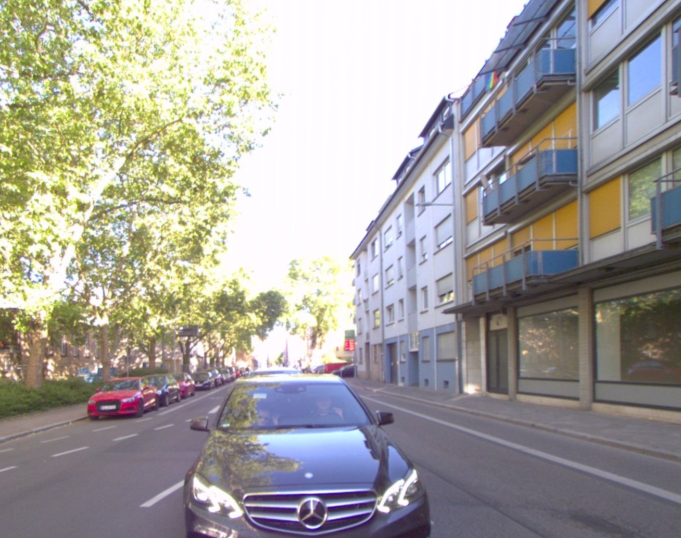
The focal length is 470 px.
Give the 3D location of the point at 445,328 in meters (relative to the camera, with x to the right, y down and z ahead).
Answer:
(5.02, 3.10, 24.47)

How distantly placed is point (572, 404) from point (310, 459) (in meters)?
13.1

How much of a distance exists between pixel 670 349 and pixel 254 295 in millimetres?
41028

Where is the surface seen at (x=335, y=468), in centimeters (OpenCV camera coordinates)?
(-4, 153, 348)

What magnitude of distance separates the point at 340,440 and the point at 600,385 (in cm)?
1145

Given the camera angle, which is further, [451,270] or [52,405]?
[451,270]

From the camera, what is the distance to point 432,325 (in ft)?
86.6

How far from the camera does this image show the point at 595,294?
1417 cm

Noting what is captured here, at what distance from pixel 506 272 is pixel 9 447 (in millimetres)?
14765

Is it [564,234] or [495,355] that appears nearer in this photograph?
[564,234]

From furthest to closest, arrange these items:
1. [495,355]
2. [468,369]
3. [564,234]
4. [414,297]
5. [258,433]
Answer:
[414,297] > [468,369] > [495,355] > [564,234] > [258,433]

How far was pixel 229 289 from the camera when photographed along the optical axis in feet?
143

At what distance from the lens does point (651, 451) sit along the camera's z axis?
29.1ft

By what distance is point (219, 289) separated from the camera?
35784 mm

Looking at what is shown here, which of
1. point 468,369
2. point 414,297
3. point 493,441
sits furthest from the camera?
point 414,297

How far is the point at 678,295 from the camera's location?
458 inches

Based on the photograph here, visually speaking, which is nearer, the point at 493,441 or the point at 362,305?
the point at 493,441

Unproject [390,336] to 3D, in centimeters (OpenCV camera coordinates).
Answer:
(345, 505, 3550)

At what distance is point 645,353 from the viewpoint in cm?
1846

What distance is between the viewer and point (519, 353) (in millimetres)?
17666

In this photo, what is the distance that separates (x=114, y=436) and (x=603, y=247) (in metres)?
13.8

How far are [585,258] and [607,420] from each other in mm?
4414

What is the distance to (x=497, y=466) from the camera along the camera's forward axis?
777cm
